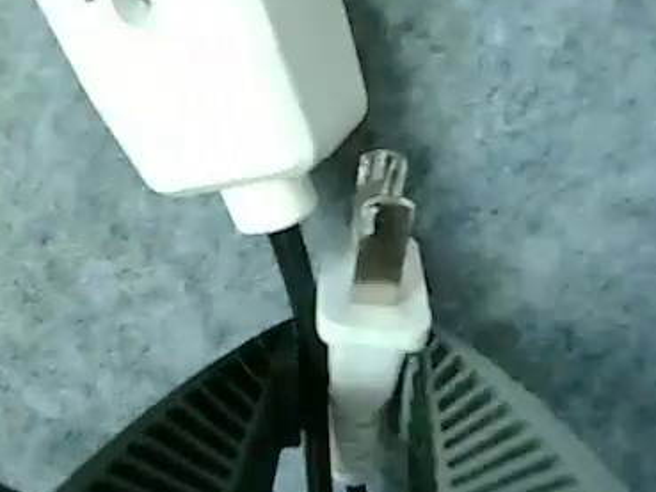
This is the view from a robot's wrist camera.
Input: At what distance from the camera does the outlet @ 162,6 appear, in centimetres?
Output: Approximately 9.2 centimetres
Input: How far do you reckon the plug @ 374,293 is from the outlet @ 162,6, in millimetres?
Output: Approximately 46 millimetres
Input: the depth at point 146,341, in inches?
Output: Approximately 5.4 inches
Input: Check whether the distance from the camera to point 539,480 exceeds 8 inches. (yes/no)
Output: No
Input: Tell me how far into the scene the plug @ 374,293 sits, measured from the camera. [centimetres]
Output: Approximately 10.9 centimetres
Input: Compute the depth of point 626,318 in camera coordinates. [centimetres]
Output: Approximately 12.6 centimetres
